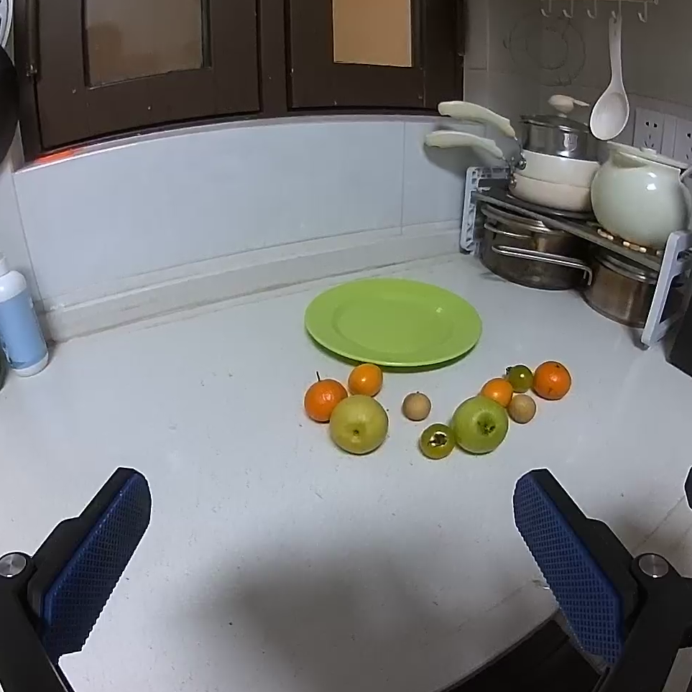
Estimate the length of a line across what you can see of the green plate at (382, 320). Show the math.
Real size ≈ 22.0 cm
Opposite edges: (305, 322), (481, 322)
Apparent size = 481 - 305 = 176 px
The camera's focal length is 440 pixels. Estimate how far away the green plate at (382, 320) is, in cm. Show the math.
Depth = focal length * real size / apparent size = 440 * 22.0 / 176 = 55.0 cm
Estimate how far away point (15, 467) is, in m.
0.340
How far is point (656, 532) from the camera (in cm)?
26.8
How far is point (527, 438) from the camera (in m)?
0.380
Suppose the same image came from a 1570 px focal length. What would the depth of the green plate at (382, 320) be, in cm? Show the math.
Depth = focal length * real size / apparent size = 1570 * 22.0 / 176 = 196.2 cm
